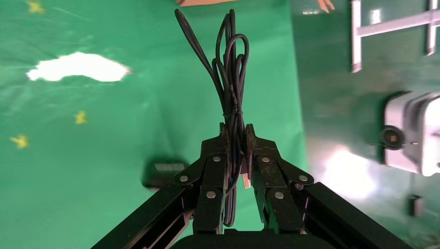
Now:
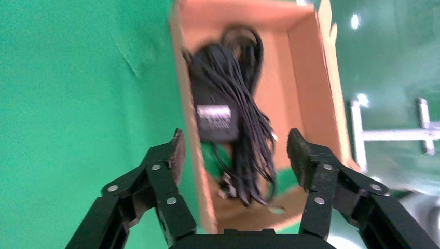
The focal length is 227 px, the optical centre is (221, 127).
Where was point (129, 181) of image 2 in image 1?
on the gripper
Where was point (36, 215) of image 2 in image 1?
out of view
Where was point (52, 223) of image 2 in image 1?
out of view
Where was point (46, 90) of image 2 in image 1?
out of view
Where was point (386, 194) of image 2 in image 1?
on the gripper
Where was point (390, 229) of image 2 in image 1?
on the gripper
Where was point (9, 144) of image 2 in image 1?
out of view
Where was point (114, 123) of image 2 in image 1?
out of view
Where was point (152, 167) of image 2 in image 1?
on the gripper
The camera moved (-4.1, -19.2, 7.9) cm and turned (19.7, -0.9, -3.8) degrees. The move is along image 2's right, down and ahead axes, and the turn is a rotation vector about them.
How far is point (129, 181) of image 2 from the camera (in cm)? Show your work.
Same point in image 1: it moves with the camera, so can't triangulate
Depth ≈ 10.2 cm
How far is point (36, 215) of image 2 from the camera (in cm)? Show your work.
Same point in image 1: out of view, so can't triangulate
Depth ≈ 19.7 cm
